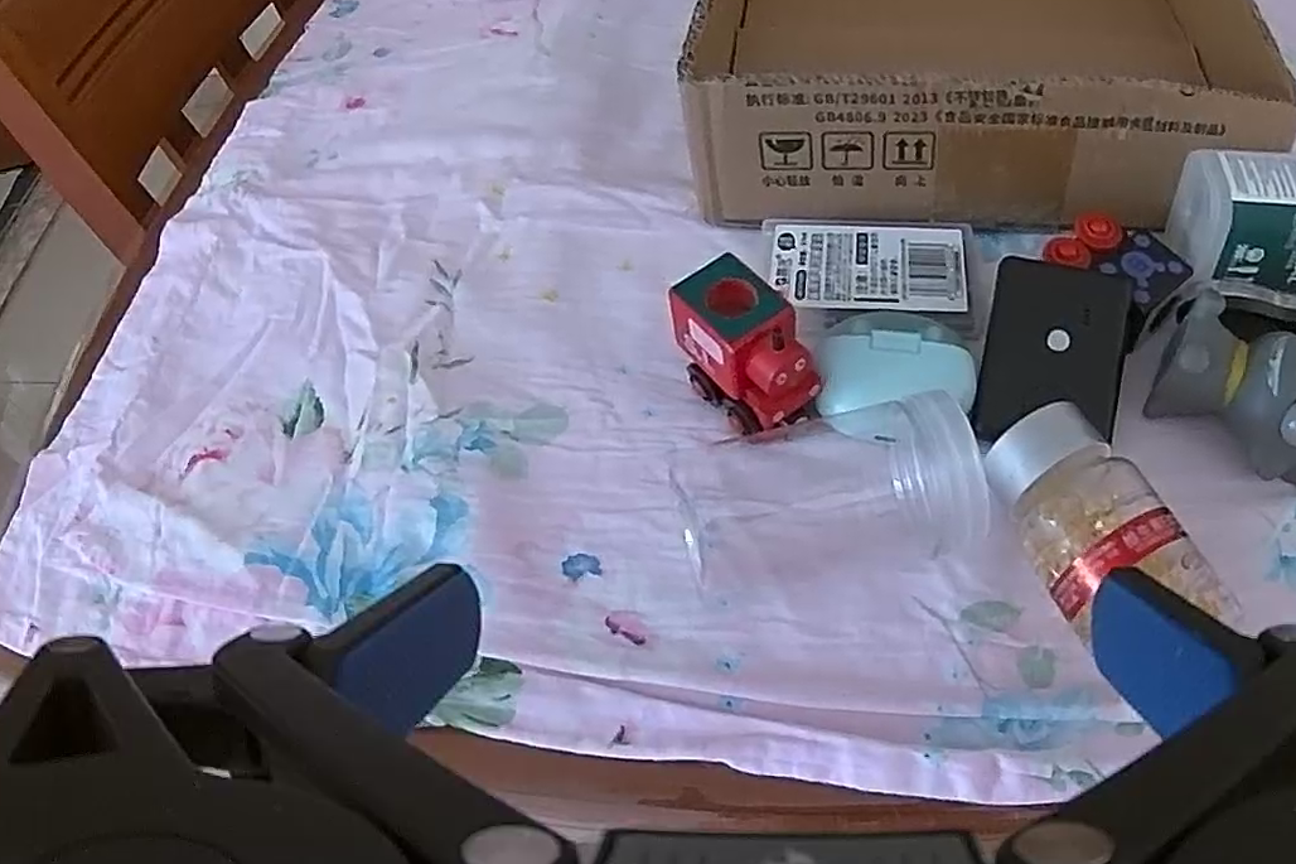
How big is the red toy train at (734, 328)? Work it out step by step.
Physical size ≈ 5.9 cm
Opposite edges: (707, 265), (776, 425)
Size in the image = √((776 - 707)² + (425 - 265)²) = 174 px
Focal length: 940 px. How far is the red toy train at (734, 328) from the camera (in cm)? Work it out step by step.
Distance from the camera = focal length × physical size / size in the image = 940 × 5.9 / 174 = 31.9 cm
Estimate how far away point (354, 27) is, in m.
0.52
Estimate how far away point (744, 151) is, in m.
0.36
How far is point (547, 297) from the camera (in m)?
0.37
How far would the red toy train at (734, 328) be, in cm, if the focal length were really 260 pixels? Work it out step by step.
Distance from the camera = focal length × physical size / size in the image = 260 × 5.9 / 174 = 8.8 cm
